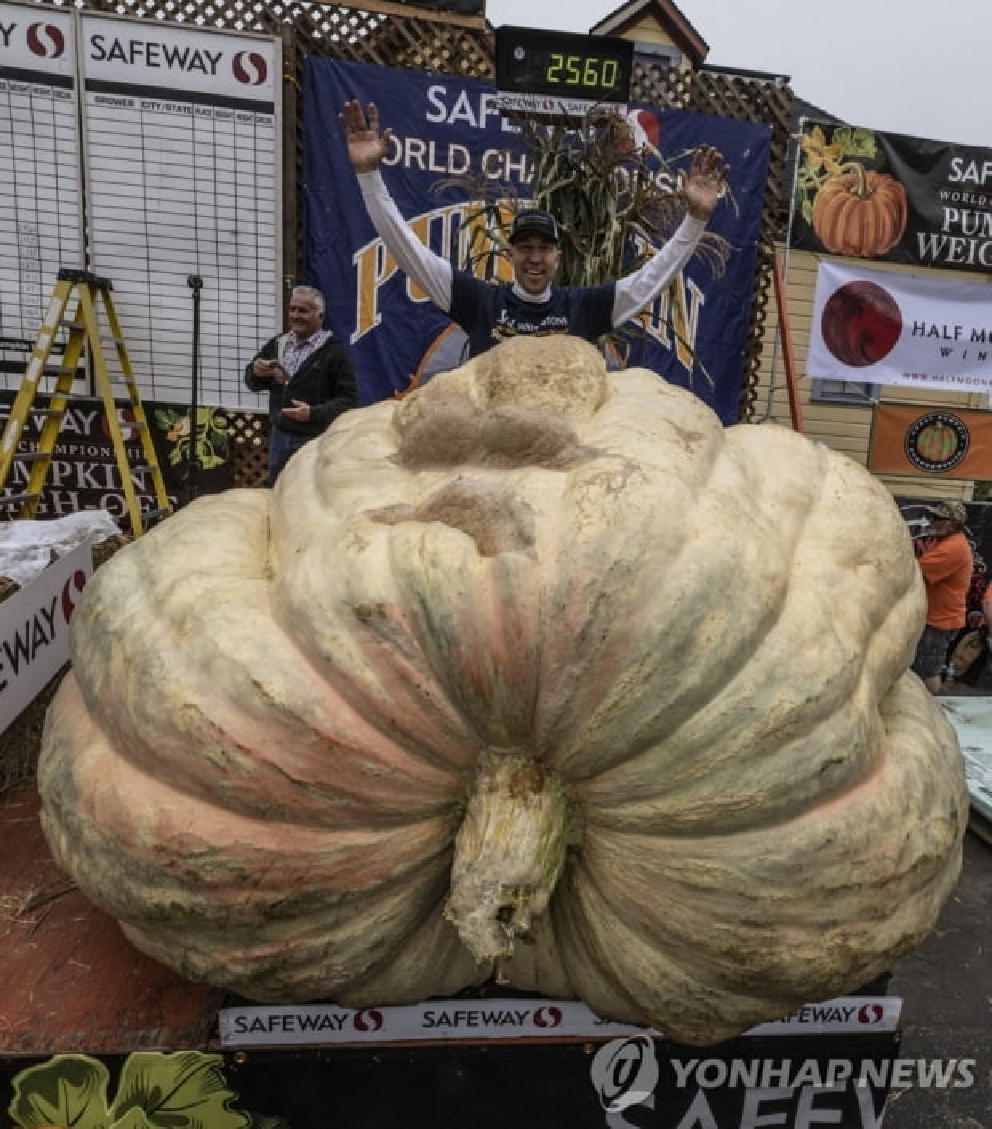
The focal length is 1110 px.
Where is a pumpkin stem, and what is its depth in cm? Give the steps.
Pixel: (508, 853)
Edges: (484, 963), (530, 757)
Apparent size = sqrt((530 - 484)**2 + (963 - 757)**2) = 211 px
True size ~ 34.0 cm
Distance from the camera = focal length * true size / apparent size = 1110 * 34.0 / 211 = 178.9 cm
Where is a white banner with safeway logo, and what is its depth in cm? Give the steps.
Pixel: (508, 1021)
Edges: (220, 1025), (896, 1016)
Apparent size = sqrt((896 - 220)**2 + (1025 - 1016)**2) = 676 px
True size ~ 123.5 cm
Distance from the camera = focal length * true size / apparent size = 1110 * 123.5 / 676 = 202.8 cm
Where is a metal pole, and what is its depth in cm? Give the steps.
Pixel: (194, 390)
Edges: (191, 501), (197, 275)
Apparent size = sqrt((197 - 191)**2 + (501 - 275)**2) = 226 px
True size ~ 100.8 cm
Distance from the camera = focal length * true size / apparent size = 1110 * 100.8 / 226 = 495.1 cm
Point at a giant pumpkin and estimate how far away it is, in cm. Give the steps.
Pixel: (519, 715)
Edges: (52, 722), (935, 709)
Apparent size = sqrt((935 - 52)**2 + (722 - 709)**2) = 883 px
True size ~ 146.6 cm
Distance from the camera = focal length * true size / apparent size = 1110 * 146.6 / 883 = 184.3 cm
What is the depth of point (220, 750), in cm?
178.8
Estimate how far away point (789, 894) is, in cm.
181.1
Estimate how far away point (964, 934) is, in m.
2.97
